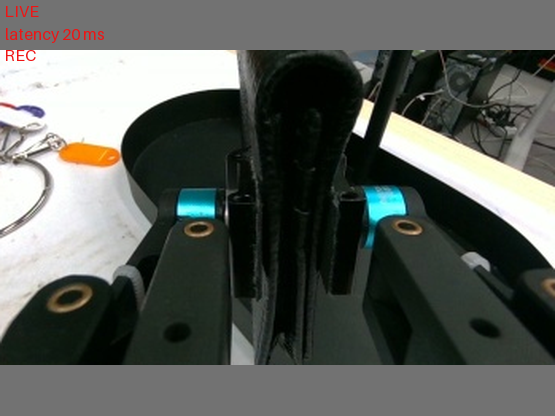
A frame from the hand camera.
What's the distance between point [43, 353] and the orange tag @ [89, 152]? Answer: Looks like 256 mm.
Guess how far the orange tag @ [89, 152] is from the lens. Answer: 264 mm or so.
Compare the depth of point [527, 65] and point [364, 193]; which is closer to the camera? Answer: That would be point [364, 193].
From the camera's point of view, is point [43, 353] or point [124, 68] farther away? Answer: My answer is point [124, 68].
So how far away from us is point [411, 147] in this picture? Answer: Somewhere near 339 mm.
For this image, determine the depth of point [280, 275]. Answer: The depth is 93 mm.
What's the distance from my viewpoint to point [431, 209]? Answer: 242 mm.
